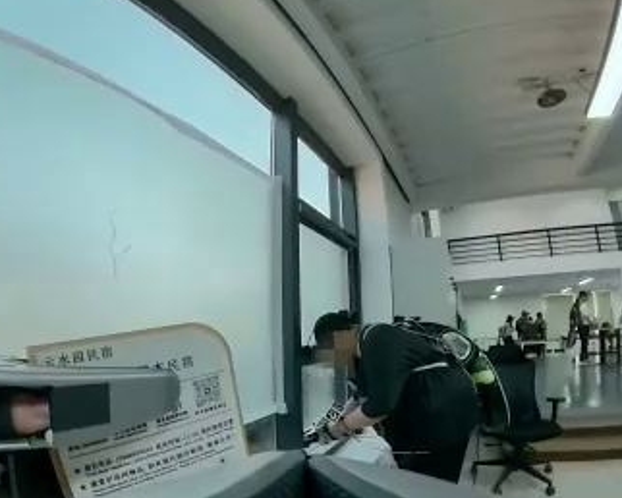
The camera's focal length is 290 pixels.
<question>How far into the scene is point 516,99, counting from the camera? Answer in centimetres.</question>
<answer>Approximately 195.4 centimetres.</answer>
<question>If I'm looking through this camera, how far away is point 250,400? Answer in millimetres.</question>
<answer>Approximately 1158 millimetres.</answer>
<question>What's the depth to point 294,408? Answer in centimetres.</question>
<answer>Approximately 126.6 centimetres.</answer>
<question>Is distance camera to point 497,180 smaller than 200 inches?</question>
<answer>Yep.</answer>
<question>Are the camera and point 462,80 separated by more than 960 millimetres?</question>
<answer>Yep.</answer>
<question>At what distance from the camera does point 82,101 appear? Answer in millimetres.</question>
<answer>Approximately 782 millimetres.</answer>
